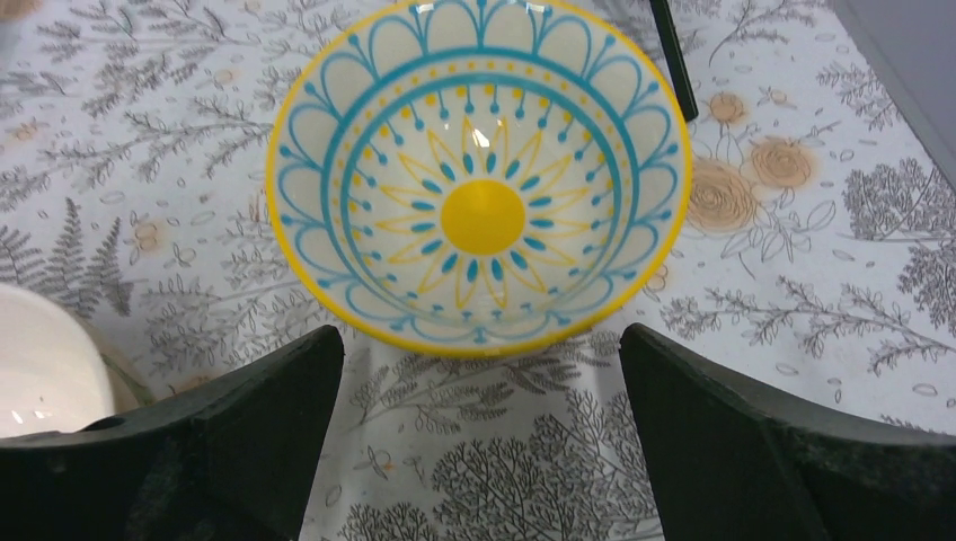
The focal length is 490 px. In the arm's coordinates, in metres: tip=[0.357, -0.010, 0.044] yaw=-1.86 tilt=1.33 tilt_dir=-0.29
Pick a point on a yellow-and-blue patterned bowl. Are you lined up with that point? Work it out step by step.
Yellow-and-blue patterned bowl: pixel (479, 175)
Going straight down, the gripper lands at: (481, 372)
Error right in the image ≈ 0.001 m
Error up in the image ≈ 0.065 m
Image right, in the arm's axes = (cos(yaw), sin(yaw)) = (cos(-1.86), sin(-1.86)) = (-0.285, -0.958)
Image up, in the arm's axes = (-sin(yaw), cos(yaw)) = (0.958, -0.285)
Move = error right × image right + error up × image up = 0.001 × (-0.285, -0.958) + 0.065 × (0.958, -0.285) = (0.062, -0.019) m
Goal = tip + move = (0.357, -0.010) + (0.062, -0.019) = (0.419, -0.029) m
Distance to move = √(0.062² + (-0.019)²) = 0.065 m
Lined up (within 0.02 m)? 0.065 ≥ 0.02, so no
